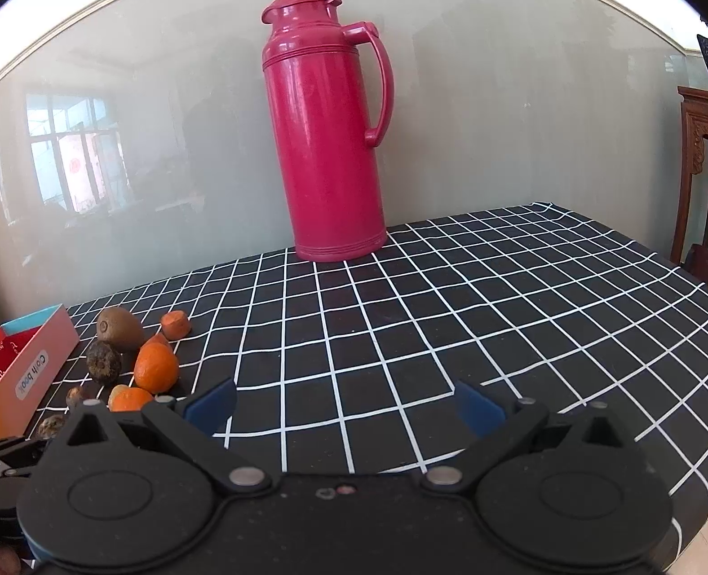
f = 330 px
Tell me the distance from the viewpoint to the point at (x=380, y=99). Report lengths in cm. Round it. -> Roughly 48 centimeters.
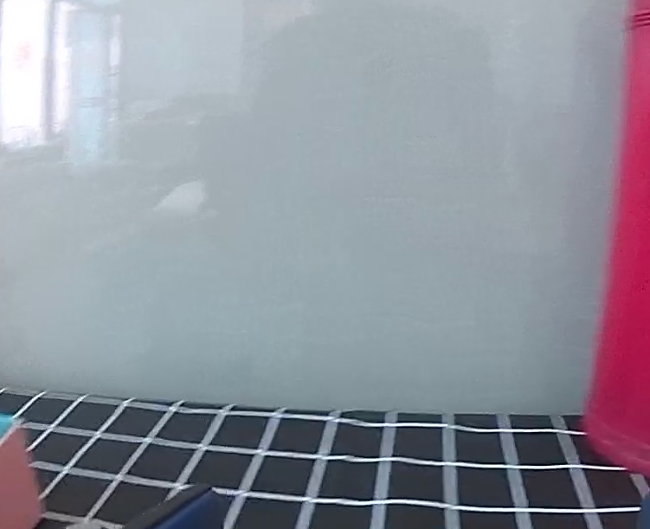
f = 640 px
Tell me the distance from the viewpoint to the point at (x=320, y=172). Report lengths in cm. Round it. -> Roughly 47 centimeters.
